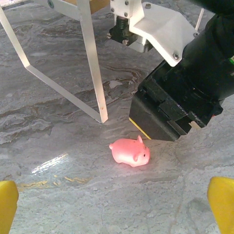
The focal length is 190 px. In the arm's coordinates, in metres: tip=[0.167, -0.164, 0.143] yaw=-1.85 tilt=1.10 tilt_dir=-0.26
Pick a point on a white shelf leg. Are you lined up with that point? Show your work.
White shelf leg: pixel (91, 58)
Where the gripper would land if lowered vertically: (115, 228)
Offset right in the picture ≈ -0.020 m
Offset up in the picture ≈ 0.131 m
Picture right, in the arm's axes = (cos(yaw), sin(yaw)) = (cos(-1.85), sin(-1.85)) = (-0.276, -0.961)
Picture up, in the arm's axes = (-sin(yaw), cos(yaw)) = (0.961, -0.276)
Move = offset right × picture right + offset up × picture up = -0.020 × (-0.276, -0.961) + 0.131 × (0.961, -0.276) = (0.131, -0.017) m
Goal = tip + move = (0.167, -0.164) + (0.131, -0.017) = (0.298, -0.181) m
Distance to move = √(0.131² + (-0.017)²) = 0.132 m
Lined up (within 0.02 m)? 0.132 ≥ 0.02, so no
